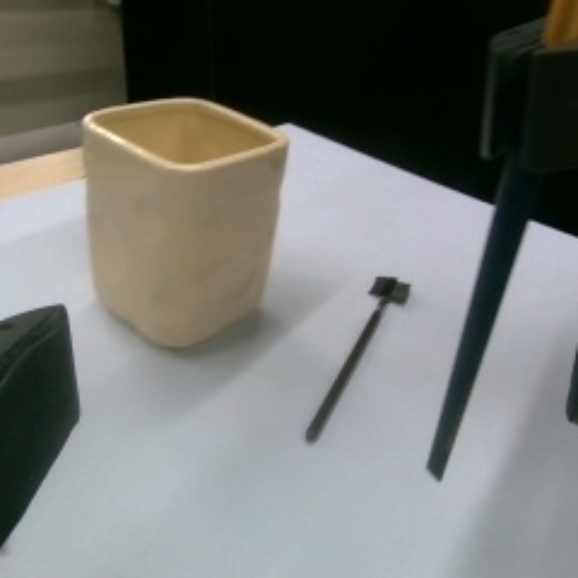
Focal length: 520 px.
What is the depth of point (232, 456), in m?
0.24
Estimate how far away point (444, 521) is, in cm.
22.6
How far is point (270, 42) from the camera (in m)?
1.06
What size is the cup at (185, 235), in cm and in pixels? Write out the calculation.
Real span ≈ 13.9 cm
Opposite edges: (185, 99), (185, 345)
Apparent span = 345 − 99 = 246 px
